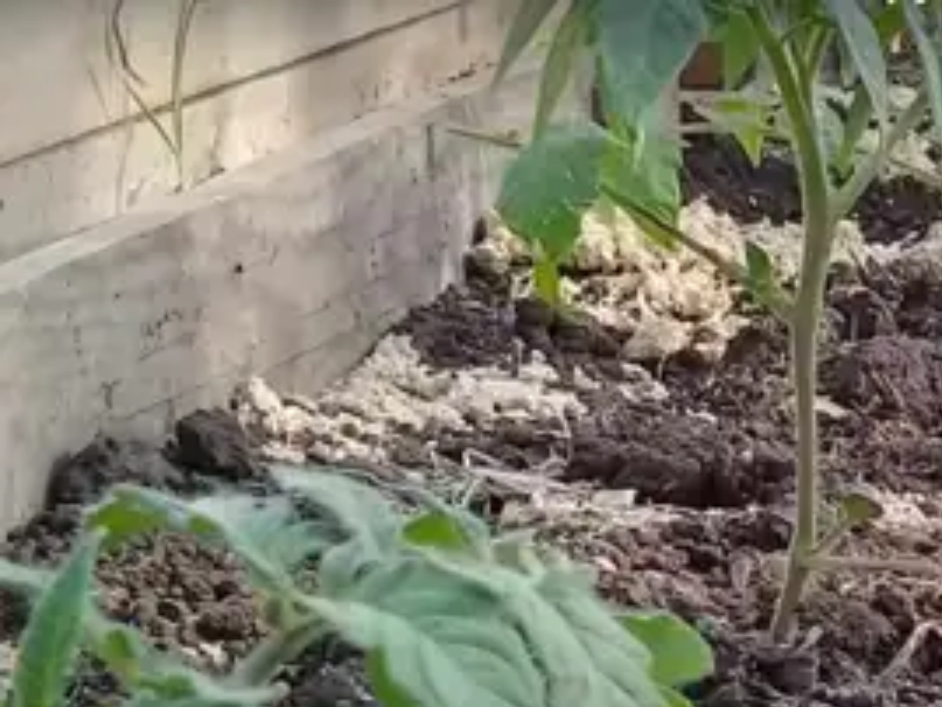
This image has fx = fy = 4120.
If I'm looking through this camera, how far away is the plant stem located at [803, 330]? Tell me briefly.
Relative to the camera, the plant stem located at [803, 330] sits at a depth of 114cm.
